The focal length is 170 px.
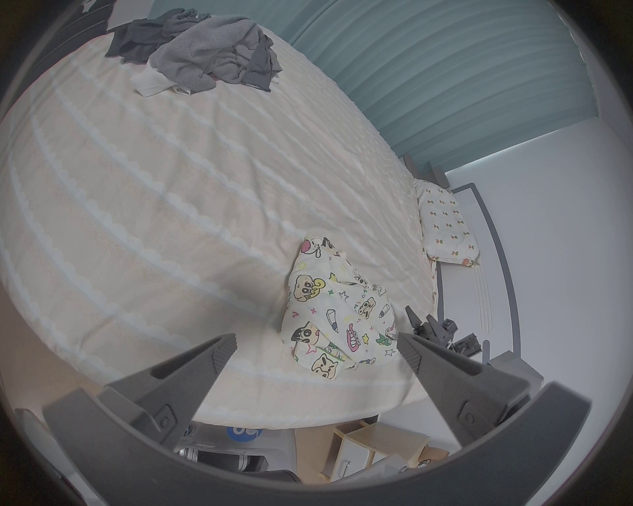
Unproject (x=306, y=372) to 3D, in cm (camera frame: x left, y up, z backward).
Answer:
(1.5, -20.0, -24.9)

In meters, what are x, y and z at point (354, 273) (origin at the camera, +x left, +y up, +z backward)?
(-0.081, -0.043, -0.347)

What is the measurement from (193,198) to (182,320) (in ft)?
0.534

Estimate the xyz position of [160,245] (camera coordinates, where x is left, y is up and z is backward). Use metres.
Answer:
(0.188, 0.009, -0.163)

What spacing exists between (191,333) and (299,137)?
465mm

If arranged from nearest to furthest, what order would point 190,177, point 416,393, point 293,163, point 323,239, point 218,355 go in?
point 218,355 < point 190,177 < point 323,239 < point 293,163 < point 416,393

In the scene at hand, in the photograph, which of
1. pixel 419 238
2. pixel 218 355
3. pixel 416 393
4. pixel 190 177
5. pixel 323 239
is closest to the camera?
pixel 218 355

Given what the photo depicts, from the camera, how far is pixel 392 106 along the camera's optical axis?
3.245ft

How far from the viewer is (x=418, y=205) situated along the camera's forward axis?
3.258 ft

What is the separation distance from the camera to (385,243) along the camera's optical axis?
536 millimetres

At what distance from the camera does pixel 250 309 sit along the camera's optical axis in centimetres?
22.2

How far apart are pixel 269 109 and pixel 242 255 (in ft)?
1.263

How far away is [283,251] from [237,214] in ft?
0.309

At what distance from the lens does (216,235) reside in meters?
0.215

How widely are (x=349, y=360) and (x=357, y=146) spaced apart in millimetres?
724

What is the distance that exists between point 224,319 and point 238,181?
21.0 centimetres

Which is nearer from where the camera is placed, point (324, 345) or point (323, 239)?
point (324, 345)

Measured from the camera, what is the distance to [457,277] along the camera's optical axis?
2.848 ft

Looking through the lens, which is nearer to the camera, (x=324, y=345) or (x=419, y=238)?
(x=324, y=345)

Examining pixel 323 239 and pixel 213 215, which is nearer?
pixel 213 215

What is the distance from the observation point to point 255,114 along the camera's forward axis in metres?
0.311

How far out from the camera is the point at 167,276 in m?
0.163

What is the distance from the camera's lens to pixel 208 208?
214 mm
